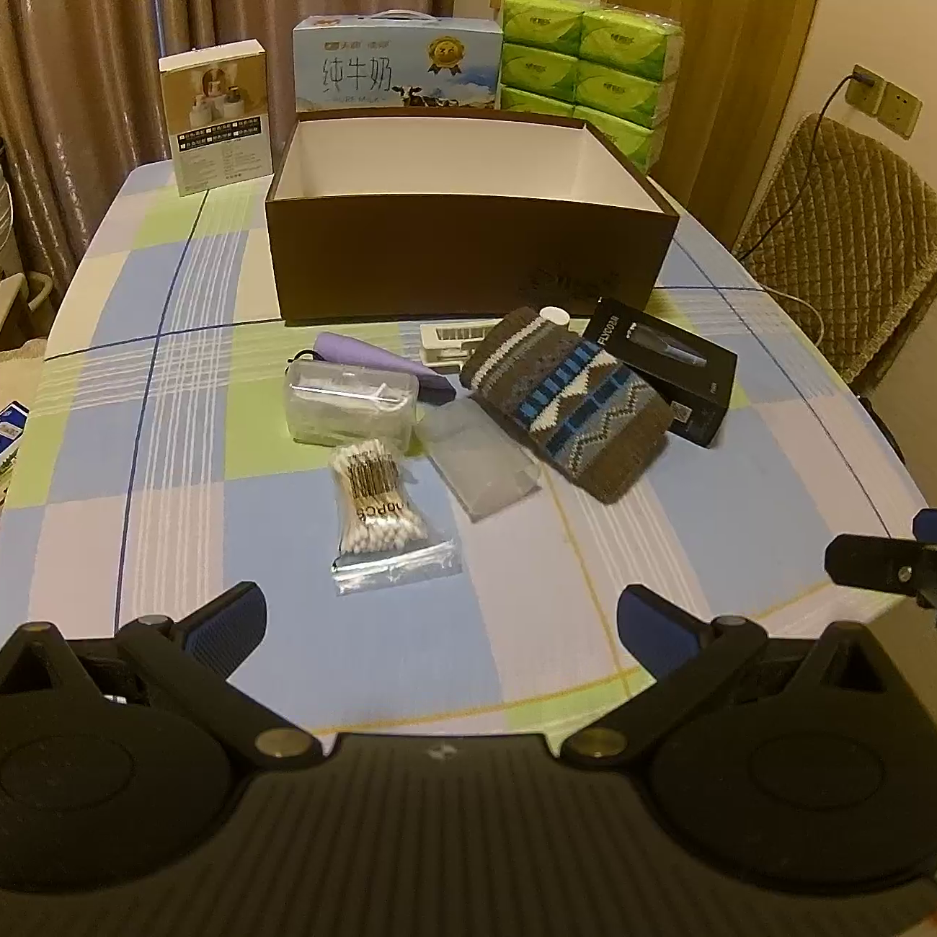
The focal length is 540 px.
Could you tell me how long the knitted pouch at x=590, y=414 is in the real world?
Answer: 14.5 cm
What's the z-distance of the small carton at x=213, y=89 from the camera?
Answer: 49.0 cm
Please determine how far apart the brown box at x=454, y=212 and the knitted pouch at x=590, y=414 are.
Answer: 18.3 cm
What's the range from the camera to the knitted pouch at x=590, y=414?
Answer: 35.4 cm
